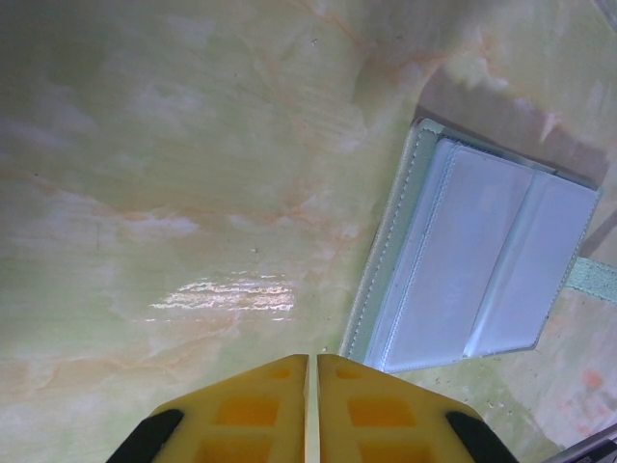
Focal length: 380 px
**Give me the depth of the card holder at pixel (482, 260). I need it in centimeters. Tell me briefly.**
16.5 cm.

**Depth order question: does point (471, 77) come after point (577, 195) going away from the camera? (yes/no)**
No.

**Less than 20 cm from the camera: is that where point (104, 329) is? (yes/no)**
Yes.

**Is point (599, 83) located more distant from the camera compared to point (128, 128)? (yes/no)**
Yes.

**which of point (63, 246) and point (554, 168) does the camera see from farther away
Answer in a sentence.**
The more distant is point (554, 168).

